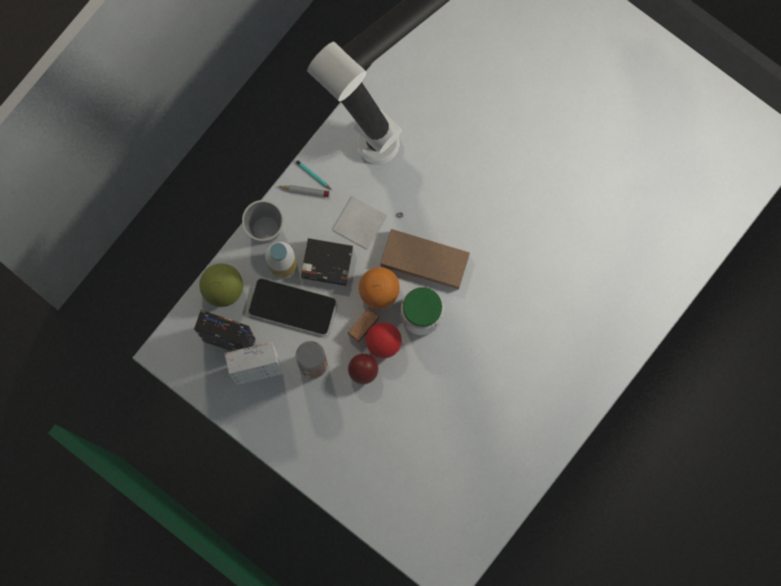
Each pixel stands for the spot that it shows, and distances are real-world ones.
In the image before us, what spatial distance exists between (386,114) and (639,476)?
3.900 feet

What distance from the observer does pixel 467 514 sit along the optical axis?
3341 millimetres

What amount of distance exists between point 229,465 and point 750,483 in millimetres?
1165

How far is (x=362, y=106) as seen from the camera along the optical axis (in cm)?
296.4

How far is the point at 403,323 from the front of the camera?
3389mm

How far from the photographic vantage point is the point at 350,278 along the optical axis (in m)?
3.411

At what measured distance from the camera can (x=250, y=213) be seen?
3.374 m

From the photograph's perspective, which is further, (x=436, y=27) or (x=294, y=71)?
(x=294, y=71)

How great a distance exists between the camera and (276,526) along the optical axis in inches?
159.99

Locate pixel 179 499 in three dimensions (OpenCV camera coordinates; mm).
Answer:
(-471, 460, 4073)

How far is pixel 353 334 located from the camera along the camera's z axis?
3367mm

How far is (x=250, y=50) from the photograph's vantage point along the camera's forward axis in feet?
13.354

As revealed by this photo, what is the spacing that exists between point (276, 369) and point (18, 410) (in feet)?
3.369

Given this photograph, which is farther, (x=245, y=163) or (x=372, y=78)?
(x=245, y=163)

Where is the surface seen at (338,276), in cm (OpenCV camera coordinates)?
(-9.7, -3.1, 338.1)

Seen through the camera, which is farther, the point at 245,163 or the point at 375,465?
the point at 245,163

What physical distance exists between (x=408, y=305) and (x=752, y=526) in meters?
1.198

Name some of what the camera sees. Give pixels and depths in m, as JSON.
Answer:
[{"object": "box", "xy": [425, 259], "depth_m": 3.389}, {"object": "can", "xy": [311, 359], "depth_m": 3.251}]
